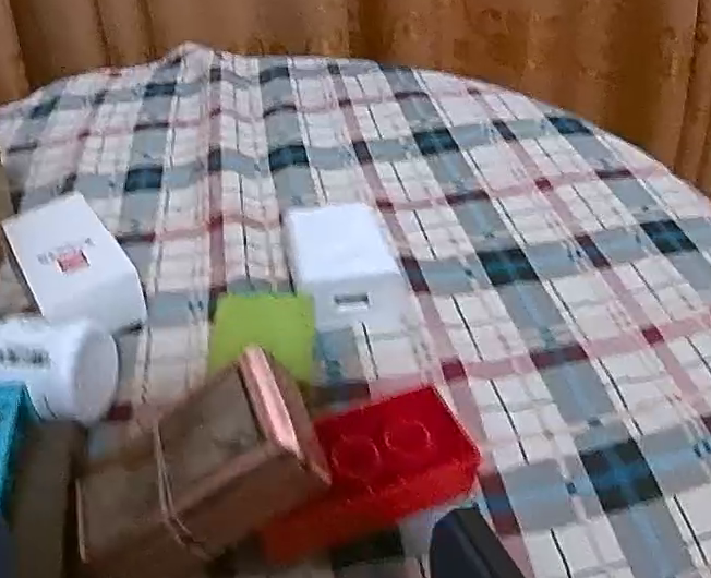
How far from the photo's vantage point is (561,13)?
70.3 cm

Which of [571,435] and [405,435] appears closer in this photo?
[405,435]

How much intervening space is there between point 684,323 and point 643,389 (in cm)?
4.2

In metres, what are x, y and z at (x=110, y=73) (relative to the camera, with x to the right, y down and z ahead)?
(-0.175, -0.164, 0.457)

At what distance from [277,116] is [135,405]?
0.217 meters

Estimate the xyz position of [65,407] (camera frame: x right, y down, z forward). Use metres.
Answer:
(-0.090, 0.037, 0.193)

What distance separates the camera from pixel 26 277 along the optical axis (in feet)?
0.779

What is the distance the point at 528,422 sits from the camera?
0.212 metres

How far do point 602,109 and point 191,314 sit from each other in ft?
2.310

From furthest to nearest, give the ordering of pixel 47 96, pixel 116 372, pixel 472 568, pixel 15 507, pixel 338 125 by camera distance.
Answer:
pixel 47 96, pixel 338 125, pixel 116 372, pixel 15 507, pixel 472 568

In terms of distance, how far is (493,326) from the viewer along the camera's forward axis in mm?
248

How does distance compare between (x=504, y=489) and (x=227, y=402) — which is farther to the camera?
(x=504, y=489)

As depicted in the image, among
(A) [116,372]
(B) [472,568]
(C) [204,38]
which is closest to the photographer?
(B) [472,568]

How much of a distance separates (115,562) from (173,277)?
14.5 centimetres

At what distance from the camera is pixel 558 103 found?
779mm

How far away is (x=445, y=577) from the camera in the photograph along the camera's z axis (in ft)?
0.340

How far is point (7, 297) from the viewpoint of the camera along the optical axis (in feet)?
0.882

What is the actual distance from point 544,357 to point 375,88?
23.4cm

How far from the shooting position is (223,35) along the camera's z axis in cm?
59.6

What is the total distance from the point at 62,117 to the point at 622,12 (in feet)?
2.118

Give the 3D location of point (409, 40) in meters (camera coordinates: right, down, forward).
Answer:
(0.062, -0.247, 0.641)

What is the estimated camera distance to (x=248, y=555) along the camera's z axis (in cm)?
17.6

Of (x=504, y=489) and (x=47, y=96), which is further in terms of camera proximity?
(x=47, y=96)
